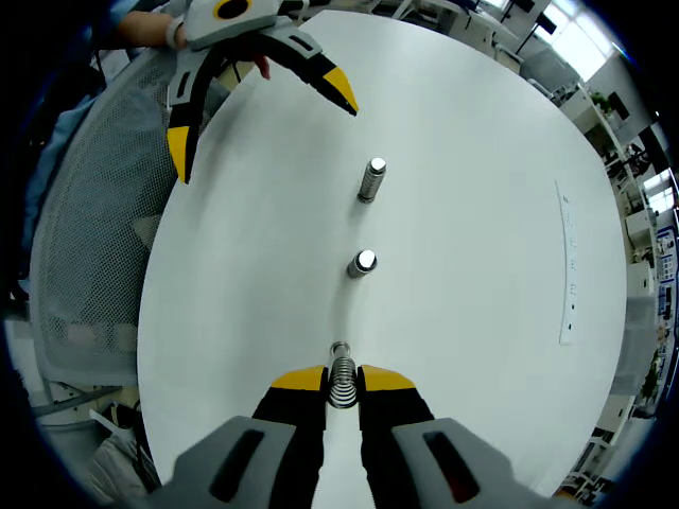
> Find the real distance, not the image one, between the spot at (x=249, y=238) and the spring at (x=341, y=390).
Roughly 16.3 cm.
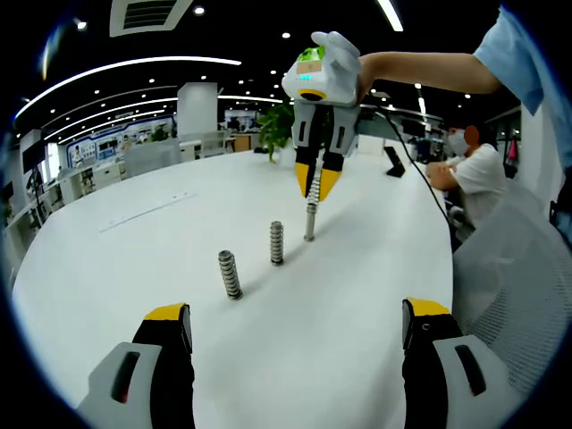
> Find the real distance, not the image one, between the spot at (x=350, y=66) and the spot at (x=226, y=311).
Roughly 27.0 cm.
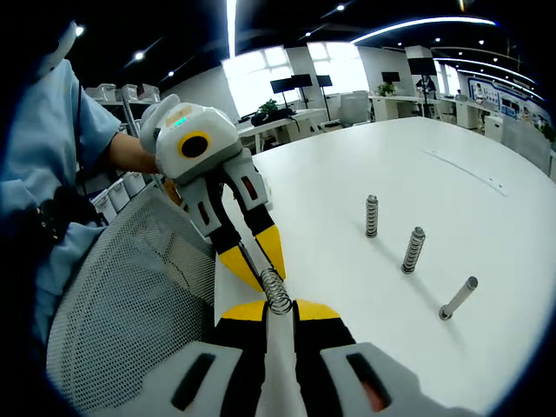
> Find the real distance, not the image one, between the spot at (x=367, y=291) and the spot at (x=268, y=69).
Roughly 496.0 cm.
